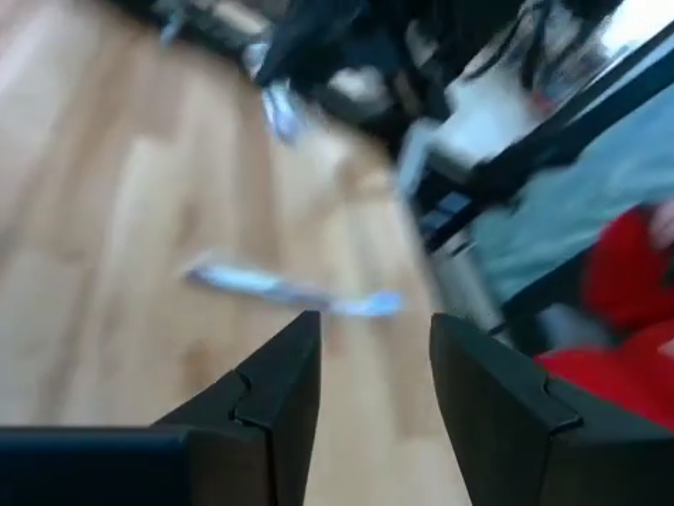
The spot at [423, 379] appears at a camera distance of 0.387 metres.
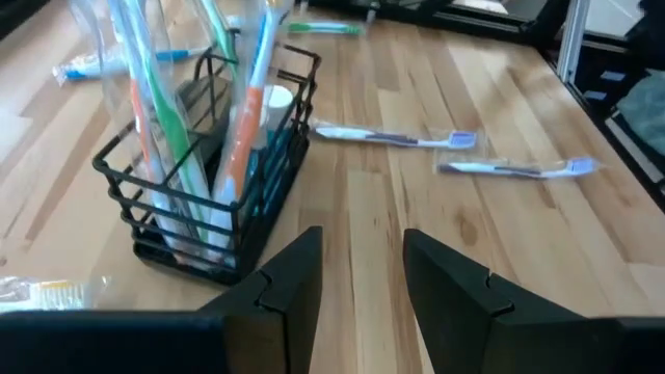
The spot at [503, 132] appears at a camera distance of 0.407 metres.
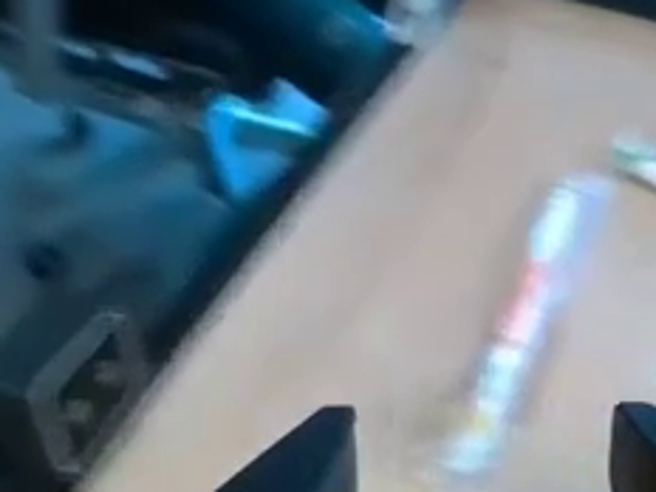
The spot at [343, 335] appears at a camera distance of 0.369 metres.
